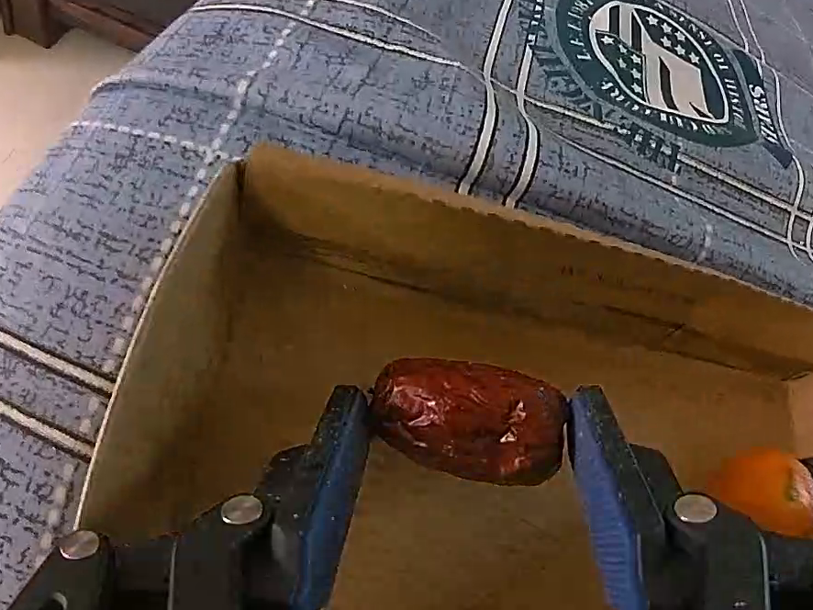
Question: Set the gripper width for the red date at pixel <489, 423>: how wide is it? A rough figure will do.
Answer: 1 in.

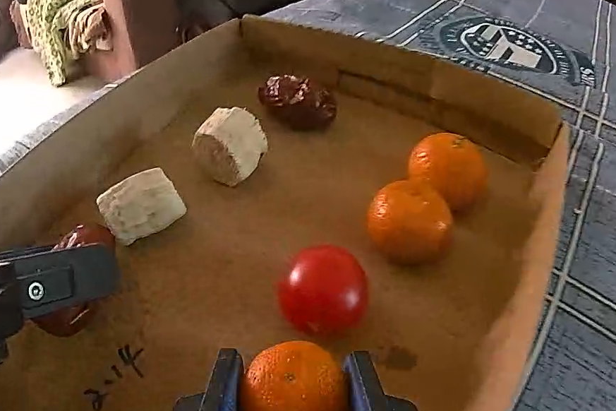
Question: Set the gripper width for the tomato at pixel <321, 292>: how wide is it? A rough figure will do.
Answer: 1 in.

